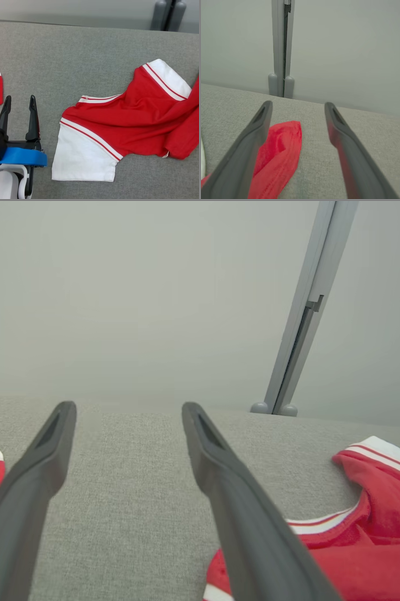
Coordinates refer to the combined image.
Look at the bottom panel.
The camera's distance to pixel (201, 243) is greater than its distance to pixel (32, 399) by 17.2 cm.
The front-to-back separation from pixel (119, 241) back to pixel (339, 357) is 17.0 cm.
The distance from the camera to pixel (301, 501) is 27.5 cm.
From the viewpoint of this photo, pixel (160, 571) is 19.1 cm away.
Measured from the camera, pixel (281, 314) is 64.3 cm away.
A straight line from pixel (32, 399) to pixel (119, 241) would be 36.6 cm long.
